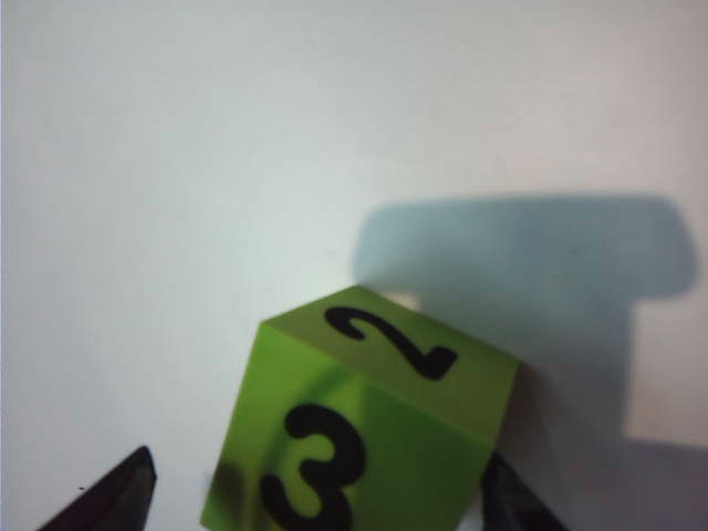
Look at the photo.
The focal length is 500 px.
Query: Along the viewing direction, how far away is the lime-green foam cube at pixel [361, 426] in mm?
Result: 91
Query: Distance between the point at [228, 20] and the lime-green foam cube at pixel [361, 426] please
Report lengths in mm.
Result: 122
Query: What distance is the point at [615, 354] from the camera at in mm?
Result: 120
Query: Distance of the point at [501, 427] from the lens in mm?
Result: 132
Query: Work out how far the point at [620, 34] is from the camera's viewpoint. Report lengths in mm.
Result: 112
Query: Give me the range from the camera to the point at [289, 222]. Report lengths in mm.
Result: 148
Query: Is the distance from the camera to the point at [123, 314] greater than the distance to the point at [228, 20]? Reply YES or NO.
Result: YES.
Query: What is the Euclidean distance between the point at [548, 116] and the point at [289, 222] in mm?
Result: 75
